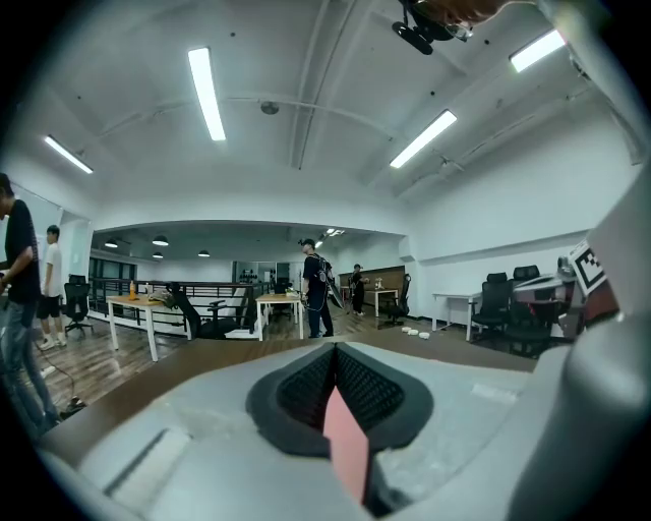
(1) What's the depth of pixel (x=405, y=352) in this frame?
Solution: Its depth is about 52.3 centimetres.
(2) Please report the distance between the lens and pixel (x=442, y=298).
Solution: It's about 276.7 centimetres away.
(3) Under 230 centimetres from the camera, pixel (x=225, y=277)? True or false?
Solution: False
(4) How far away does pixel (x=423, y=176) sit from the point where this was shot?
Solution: Estimated at 244.0 centimetres.
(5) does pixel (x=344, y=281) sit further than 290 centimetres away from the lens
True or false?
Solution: True
